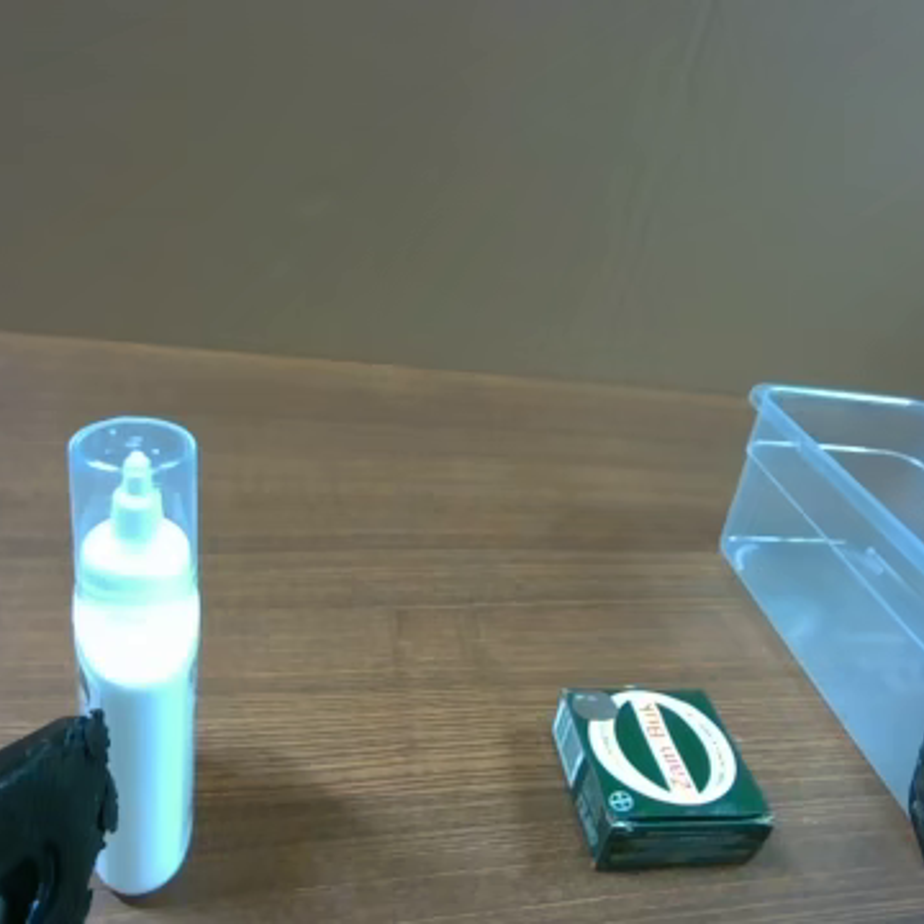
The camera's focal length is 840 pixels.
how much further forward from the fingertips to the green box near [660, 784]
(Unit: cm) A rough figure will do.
14 centimeters
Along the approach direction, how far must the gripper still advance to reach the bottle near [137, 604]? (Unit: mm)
93 millimeters
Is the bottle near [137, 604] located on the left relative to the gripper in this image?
yes
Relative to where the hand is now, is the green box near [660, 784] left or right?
right
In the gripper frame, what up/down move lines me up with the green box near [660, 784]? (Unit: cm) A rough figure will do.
down by 16 centimeters
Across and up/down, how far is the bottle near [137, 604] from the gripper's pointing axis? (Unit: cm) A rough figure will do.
left by 9 centimeters, down by 5 centimeters
